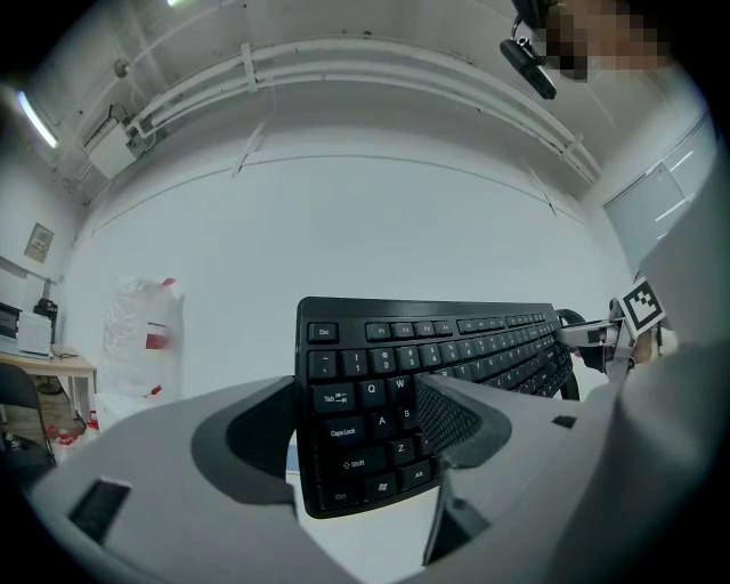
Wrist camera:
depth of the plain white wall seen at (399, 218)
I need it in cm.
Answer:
77.3 centimetres.
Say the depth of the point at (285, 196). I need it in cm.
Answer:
76.6 centimetres.
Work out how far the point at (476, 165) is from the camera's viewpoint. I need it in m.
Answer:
1.025 metres.
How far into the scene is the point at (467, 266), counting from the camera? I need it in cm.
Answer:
73.4 centimetres.
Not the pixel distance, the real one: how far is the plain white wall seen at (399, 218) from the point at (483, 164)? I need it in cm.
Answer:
109.5 centimetres.
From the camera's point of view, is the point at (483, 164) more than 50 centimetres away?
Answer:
Yes.
